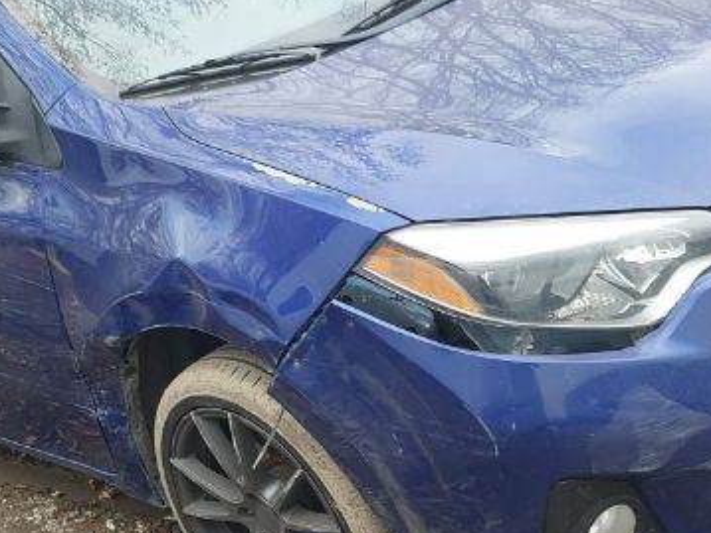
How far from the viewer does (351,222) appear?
284 cm

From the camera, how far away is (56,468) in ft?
15.2

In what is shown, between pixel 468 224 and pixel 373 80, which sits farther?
pixel 373 80

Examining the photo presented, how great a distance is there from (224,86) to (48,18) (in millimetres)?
527

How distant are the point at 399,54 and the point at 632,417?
110 centimetres

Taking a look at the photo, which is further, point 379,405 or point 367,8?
point 367,8

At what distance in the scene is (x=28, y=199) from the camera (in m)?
3.49

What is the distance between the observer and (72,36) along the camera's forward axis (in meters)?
3.56

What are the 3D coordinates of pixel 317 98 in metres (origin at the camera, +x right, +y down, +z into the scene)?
(-0.08, -0.35, 3.23)

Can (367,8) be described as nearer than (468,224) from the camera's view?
No

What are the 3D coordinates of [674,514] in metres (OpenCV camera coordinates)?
(0.58, 0.45, 2.78)

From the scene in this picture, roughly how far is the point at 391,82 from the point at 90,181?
0.68m

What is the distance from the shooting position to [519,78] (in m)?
3.20

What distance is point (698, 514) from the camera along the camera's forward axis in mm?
2769

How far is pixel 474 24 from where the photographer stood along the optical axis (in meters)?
3.50

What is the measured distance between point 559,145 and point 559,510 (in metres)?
0.68

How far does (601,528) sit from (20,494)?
7.41ft

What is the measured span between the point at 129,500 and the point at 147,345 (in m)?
1.02

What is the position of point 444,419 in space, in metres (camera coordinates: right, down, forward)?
(0.16, 0.27, 2.74)

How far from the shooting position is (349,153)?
299 centimetres

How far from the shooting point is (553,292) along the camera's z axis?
271 cm
